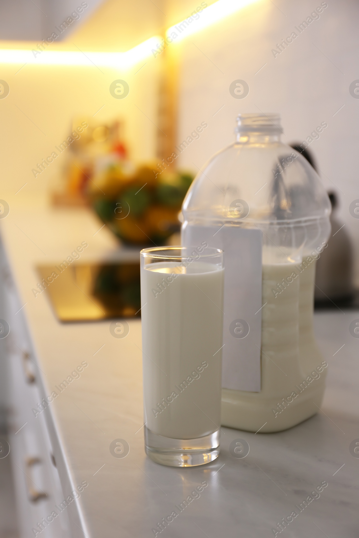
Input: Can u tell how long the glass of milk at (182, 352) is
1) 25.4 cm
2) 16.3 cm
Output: 2
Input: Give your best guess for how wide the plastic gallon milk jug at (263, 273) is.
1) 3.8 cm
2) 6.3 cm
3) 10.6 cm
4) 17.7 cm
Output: 3
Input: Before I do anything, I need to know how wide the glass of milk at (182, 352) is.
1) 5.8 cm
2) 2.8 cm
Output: 1
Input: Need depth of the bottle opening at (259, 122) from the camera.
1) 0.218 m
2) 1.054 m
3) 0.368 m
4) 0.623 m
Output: 4
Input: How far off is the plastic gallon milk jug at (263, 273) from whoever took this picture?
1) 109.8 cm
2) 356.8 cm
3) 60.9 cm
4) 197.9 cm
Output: 3
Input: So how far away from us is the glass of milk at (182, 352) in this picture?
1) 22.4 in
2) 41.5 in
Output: 1
